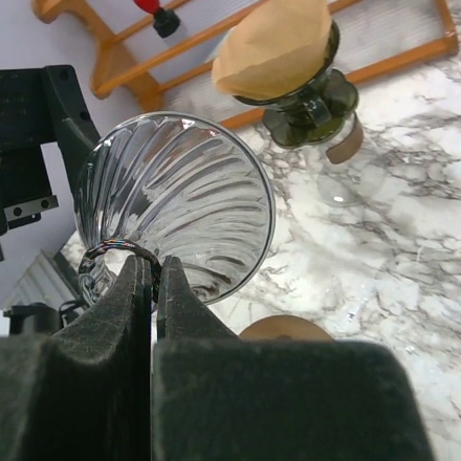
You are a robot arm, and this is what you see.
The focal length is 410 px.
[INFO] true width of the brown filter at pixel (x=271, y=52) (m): 0.107
